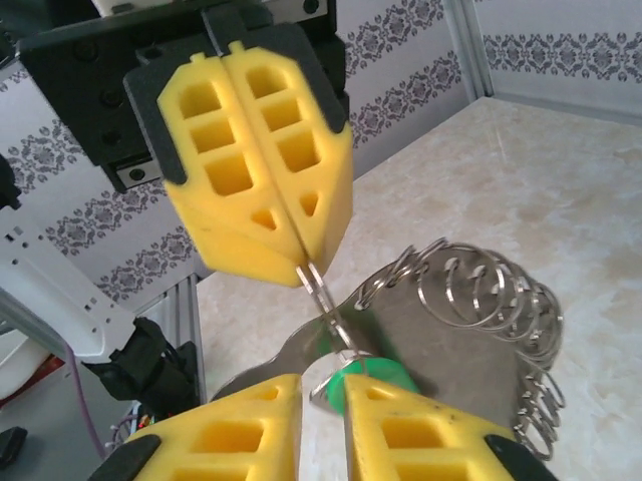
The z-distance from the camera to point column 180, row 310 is 75 centimetres.
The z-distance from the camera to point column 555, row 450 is 31 centimetres.
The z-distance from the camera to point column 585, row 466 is 30 centimetres.
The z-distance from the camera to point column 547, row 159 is 58 centimetres.
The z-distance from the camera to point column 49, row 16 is 17 centimetres.
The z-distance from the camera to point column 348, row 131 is 11 centimetres.
